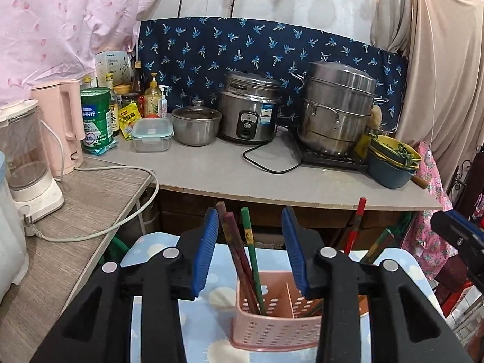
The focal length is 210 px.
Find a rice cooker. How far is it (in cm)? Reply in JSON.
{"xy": [249, 103], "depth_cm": 75.1}
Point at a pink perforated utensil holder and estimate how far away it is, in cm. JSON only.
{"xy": [280, 331], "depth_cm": 18.3}
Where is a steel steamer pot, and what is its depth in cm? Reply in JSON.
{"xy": [338, 95], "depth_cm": 64.7}
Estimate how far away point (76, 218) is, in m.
0.306
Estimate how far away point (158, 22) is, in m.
0.850
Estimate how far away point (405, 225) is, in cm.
75.4
